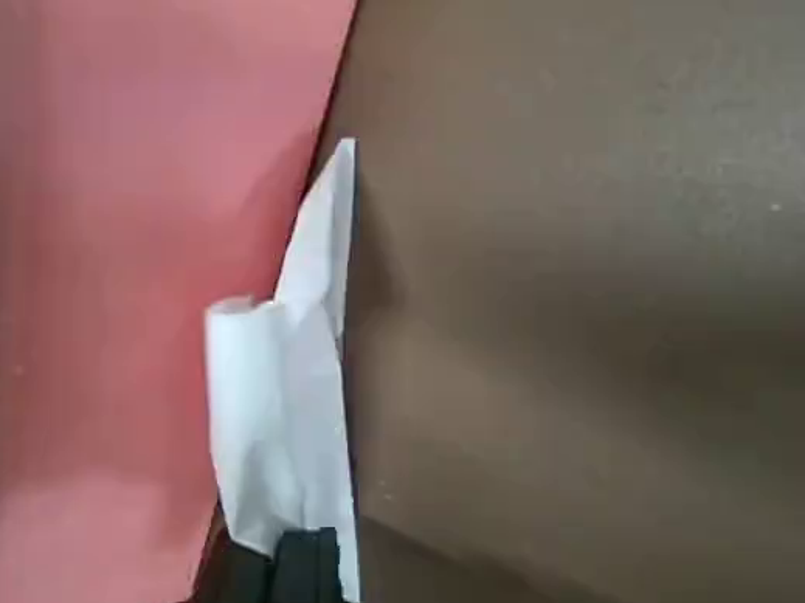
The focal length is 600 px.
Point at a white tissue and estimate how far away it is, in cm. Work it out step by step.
Pixel: (273, 358)
Edge pixels: (207, 372), (340, 371)
Size in pixels = sqrt((340 - 207)**2 + (372 - 371)**2) = 133 px
Actual size ~ 3.6 cm
Distance = focal length * actual size / size in pixels = 600 * 3.6 / 133 = 16.2 cm
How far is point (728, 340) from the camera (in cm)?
11.6
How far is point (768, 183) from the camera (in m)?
0.108
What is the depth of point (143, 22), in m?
0.116
